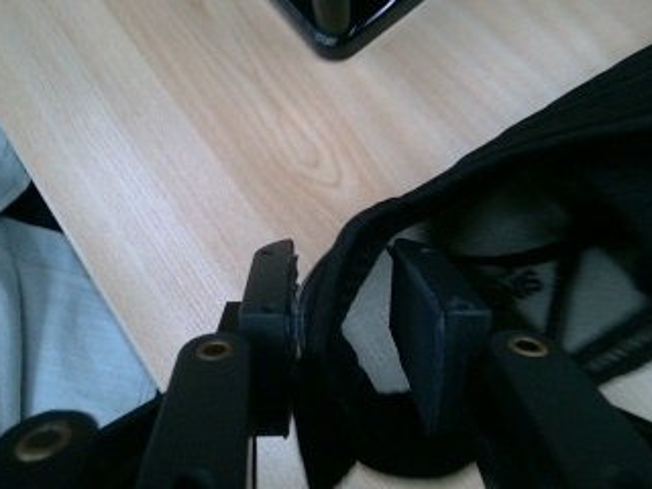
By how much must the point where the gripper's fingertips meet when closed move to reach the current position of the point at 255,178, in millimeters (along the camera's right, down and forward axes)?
(-37, -37, 91)

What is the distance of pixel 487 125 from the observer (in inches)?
7.74

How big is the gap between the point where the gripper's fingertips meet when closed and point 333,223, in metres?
0.086

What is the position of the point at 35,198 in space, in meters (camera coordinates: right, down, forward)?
(-0.187, -0.030, 0.276)

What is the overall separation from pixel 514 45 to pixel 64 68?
223 mm

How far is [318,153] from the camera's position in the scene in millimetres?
203

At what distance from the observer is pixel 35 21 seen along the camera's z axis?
23.2cm

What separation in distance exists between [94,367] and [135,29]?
188mm

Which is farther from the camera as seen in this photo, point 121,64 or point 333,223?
point 121,64

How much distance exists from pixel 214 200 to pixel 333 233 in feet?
0.189

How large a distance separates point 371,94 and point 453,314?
155 millimetres

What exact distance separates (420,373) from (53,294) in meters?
0.256

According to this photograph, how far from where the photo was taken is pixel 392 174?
7.79 inches

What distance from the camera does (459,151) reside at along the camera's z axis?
19.6 cm

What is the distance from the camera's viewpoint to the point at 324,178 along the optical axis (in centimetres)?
20.1

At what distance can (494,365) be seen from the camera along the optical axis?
0.219 feet

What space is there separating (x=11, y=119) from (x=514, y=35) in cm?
25.2

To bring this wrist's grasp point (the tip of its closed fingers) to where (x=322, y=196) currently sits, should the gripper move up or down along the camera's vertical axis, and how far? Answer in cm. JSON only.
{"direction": "up", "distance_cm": 2.8}

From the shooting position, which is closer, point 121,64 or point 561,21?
point 561,21

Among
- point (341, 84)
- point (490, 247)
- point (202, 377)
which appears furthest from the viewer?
point (341, 84)

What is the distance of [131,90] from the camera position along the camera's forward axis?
21.9 centimetres

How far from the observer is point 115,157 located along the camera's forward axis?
0.700 ft

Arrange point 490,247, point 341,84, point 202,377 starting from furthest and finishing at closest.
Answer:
point 341,84, point 490,247, point 202,377

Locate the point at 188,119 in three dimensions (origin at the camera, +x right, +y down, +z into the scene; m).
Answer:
(-0.067, -0.061, 0.213)

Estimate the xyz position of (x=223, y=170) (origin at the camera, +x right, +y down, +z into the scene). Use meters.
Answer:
(-0.048, -0.035, 0.206)

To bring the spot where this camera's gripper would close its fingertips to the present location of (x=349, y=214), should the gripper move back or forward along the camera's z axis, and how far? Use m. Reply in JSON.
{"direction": "forward", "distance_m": 0.084}

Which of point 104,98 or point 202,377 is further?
point 104,98
